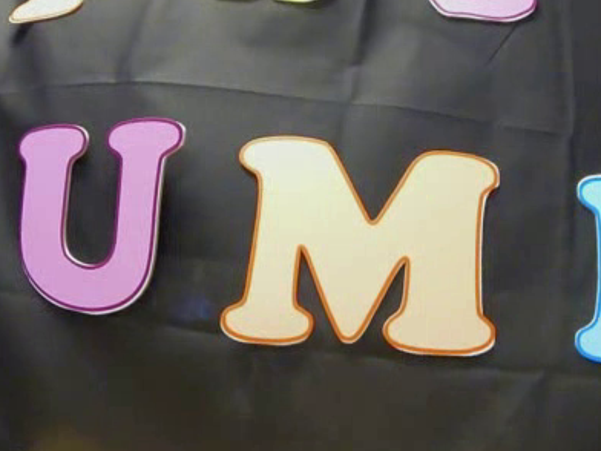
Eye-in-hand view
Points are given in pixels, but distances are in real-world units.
The direct distance between the point at column 215, row 371 and the point at column 164, row 37 works out to 610 millimeters.
Measured point to point, the point at column 175, row 8 and the point at column 301, row 316 are 634 millimeters apart.
The point at column 558, row 232 has a depth from the camera of 639 millimeters.
Going straight from the point at column 558, row 232 to the point at column 307, row 410 covers 457 millimeters.
The point at column 301, row 316 sits 633 millimeters from the camera.
Looking through the camera, the point at column 215, row 371 is about 632 millimeters away.
The estimated depth of the point at column 307, row 410 from the camera is 619 millimeters.
The distance between the lens and the point at column 175, row 8 is 776 millimeters.
